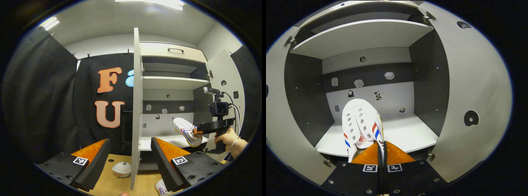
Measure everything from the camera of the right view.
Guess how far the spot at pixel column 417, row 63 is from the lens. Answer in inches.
About 14.7 inches from the camera.
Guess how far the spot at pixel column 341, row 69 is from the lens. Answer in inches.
About 13.8 inches from the camera.
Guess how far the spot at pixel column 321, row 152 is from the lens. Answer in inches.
About 6.4 inches from the camera.
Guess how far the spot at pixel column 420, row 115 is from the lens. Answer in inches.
About 17.2 inches from the camera.
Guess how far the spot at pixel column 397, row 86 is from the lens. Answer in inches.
About 17.8 inches from the camera.
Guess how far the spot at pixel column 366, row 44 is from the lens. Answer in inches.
About 12.2 inches from the camera.
